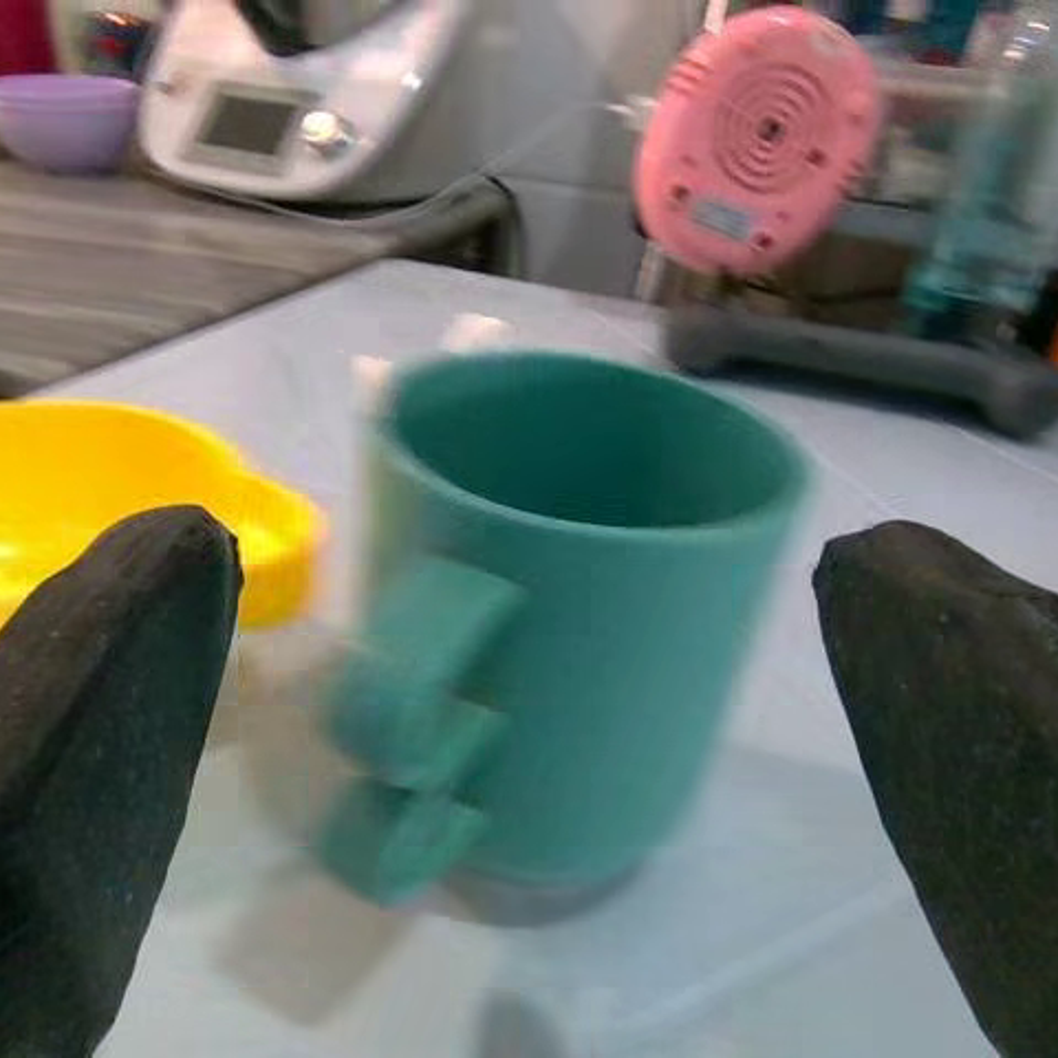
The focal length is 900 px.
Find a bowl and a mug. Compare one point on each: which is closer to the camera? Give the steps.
Bowl: pixel (65, 122), depth ≈ 83.8 cm
Mug: pixel (461, 721), depth ≈ 14.6 cm
Comparison: 14.6 < 83.8
Answer: mug
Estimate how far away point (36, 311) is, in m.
0.501
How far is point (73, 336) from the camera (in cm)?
47.1
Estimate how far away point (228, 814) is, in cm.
19.4
